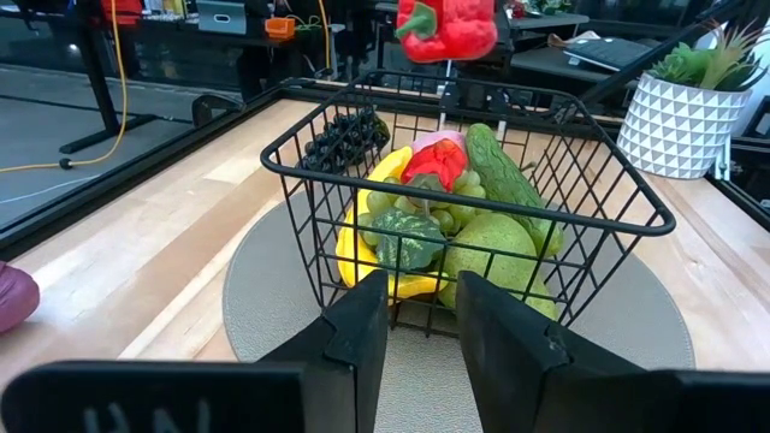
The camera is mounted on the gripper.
The fingertips would come level with the cucumber at (503, 181) after a forward move of 22.2 centimetres.
The fingertips would come level with the red pepper at (439, 160) after a forward move of 21.7 centimetres.
Centering the tool tip on the red pepper at (439, 160) calls for a sideways translation of 3.0 centimetres to the right.
Measured left/right from the fingertips, the cucumber at (503, 181) sits 8.5 centimetres to the right.
